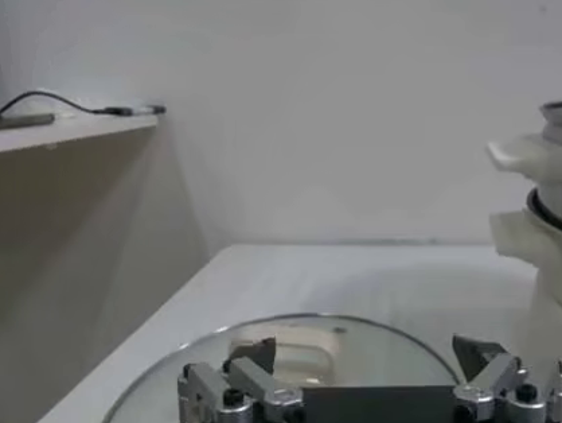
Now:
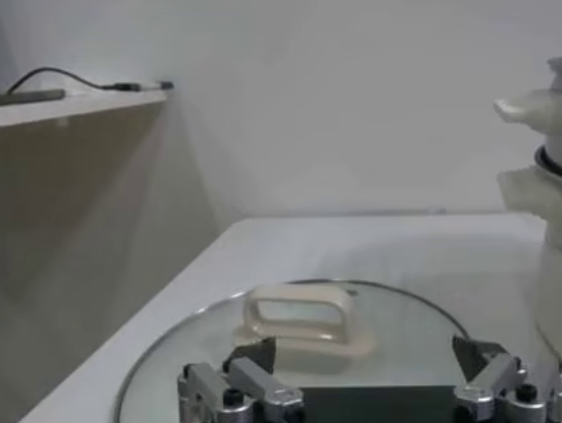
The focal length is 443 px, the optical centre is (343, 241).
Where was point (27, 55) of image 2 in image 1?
[17, 72]
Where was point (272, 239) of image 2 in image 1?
[261, 267]
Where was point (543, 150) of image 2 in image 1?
[536, 193]
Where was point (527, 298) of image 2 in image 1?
[518, 338]
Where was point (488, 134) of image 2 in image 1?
[480, 167]
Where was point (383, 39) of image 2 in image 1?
[377, 71]
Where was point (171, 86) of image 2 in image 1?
[163, 111]
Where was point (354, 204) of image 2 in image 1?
[344, 232]
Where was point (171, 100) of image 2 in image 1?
[162, 124]
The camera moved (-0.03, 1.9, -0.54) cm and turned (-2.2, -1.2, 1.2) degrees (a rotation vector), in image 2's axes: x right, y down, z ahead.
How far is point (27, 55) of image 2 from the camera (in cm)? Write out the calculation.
Match in image 1: (17, 72)
Lens distortion: small
Corrected for the turn = (17, 72) rotated by (2.2, 1.2, -1.2) degrees = (23, 62)
Disparity in y = 62 - 55 = 7 px, too small to triangulate
Depth by eye: about 68.9 cm
